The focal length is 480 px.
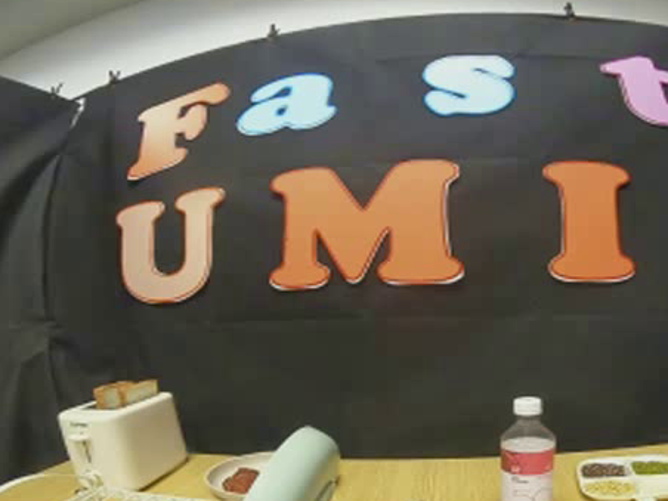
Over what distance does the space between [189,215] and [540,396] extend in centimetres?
73.5

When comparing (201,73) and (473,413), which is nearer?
(473,413)

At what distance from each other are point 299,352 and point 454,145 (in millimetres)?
481

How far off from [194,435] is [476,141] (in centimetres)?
79.2

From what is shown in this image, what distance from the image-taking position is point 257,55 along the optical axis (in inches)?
37.81

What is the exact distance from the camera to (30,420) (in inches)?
34.93

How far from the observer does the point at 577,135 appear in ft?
2.47

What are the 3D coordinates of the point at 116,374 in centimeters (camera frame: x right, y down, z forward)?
(-46.3, 26.1, 90.8)

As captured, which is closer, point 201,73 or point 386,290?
point 386,290

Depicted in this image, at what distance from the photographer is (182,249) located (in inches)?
35.72

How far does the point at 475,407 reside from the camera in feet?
2.31

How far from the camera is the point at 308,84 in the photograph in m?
0.91

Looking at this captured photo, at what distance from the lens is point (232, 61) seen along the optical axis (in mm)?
975

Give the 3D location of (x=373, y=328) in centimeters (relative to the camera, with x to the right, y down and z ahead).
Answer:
(6.3, 14.5, 77.5)

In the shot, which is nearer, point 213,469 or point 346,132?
point 213,469

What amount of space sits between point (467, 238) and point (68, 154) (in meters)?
0.95

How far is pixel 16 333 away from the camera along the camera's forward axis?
36.89 inches

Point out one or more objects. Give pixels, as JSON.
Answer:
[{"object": "plate", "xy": [284, 491]}]
